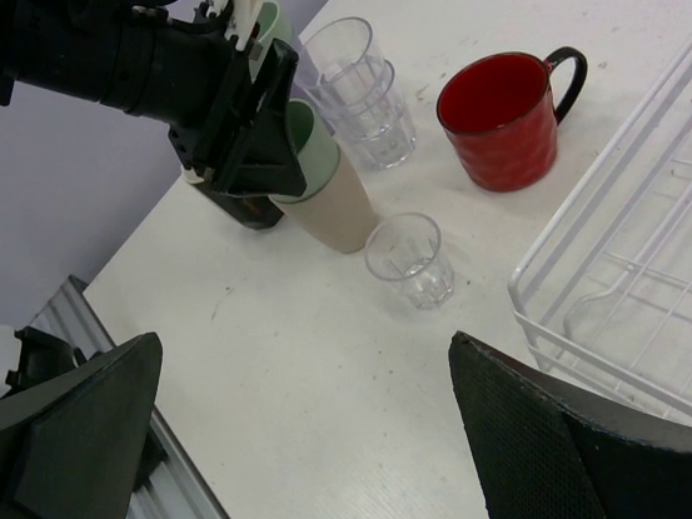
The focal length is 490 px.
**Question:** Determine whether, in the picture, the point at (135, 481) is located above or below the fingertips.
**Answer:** Below

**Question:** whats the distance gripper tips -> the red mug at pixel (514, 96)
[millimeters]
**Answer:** About 378 mm

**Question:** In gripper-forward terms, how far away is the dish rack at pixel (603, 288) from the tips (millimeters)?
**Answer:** About 142 mm

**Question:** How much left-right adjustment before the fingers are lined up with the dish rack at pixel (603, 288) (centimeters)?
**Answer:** Right: 22.1 cm

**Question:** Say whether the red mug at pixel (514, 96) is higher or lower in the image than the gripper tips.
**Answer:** Higher

